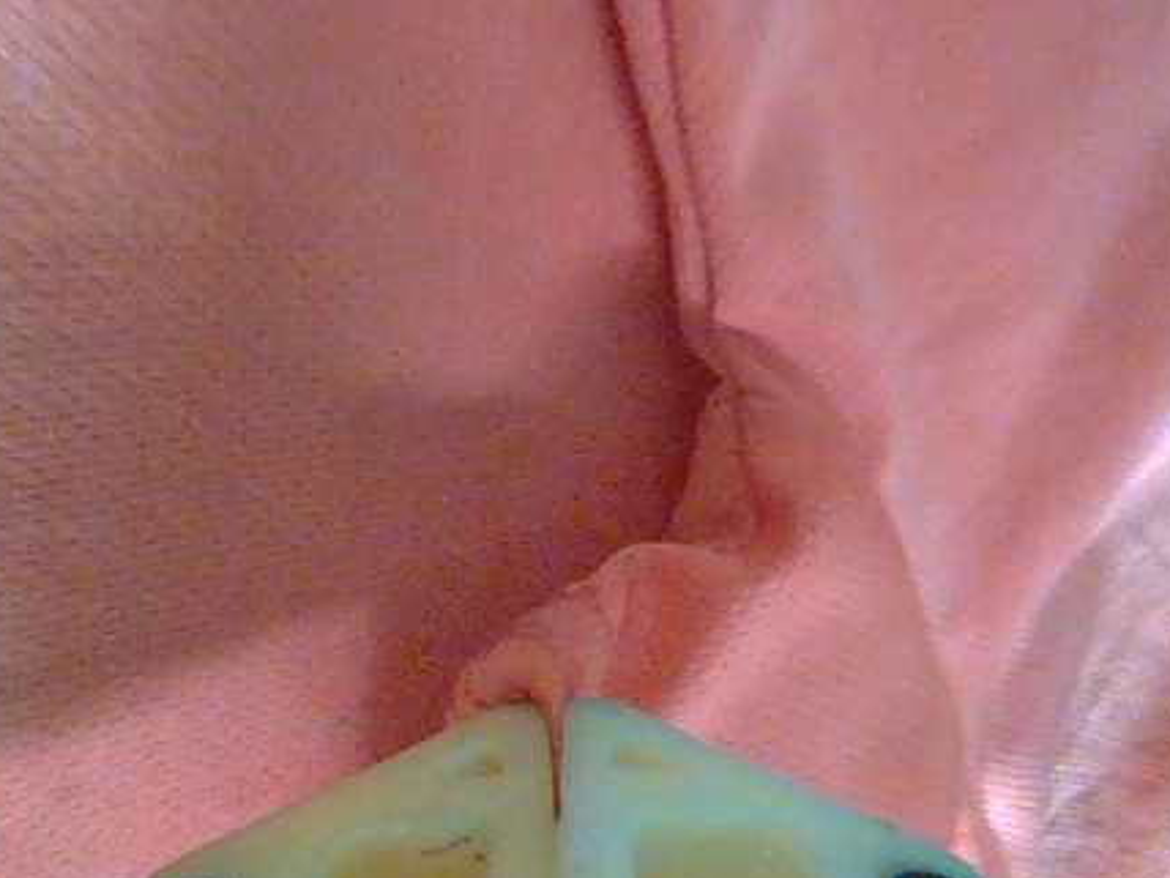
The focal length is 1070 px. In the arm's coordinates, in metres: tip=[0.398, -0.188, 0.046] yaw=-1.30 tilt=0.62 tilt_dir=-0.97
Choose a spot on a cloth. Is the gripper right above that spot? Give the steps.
Cloth: at (340, 231)
Where the gripper would land: (427, 645)
Error right in the image ≈ -0.008 m
Error up in the image ≈ 0.045 m
Image right, in the arm's axes = (cos(yaw), sin(yaw)) = (cos(-1.30), sin(-1.30)) = (0.267, -0.964)
Image up, in the arm's axes = (-sin(yaw), cos(yaw)) = (0.964, 0.267)
Move = error right · image right + error up · image up = -0.008 · (0.267, -0.964) + 0.045 · (0.964, 0.267) = (0.041, 0.020) m
Target = tip + move = (0.398, -0.188) + (0.041, 0.020) = (0.439, -0.168) m
Length of the move = √(0.041² + 0.020²) = 0.046 m
Lined up (within 0.02 m)? 0.046 ≥ 0.02, so no
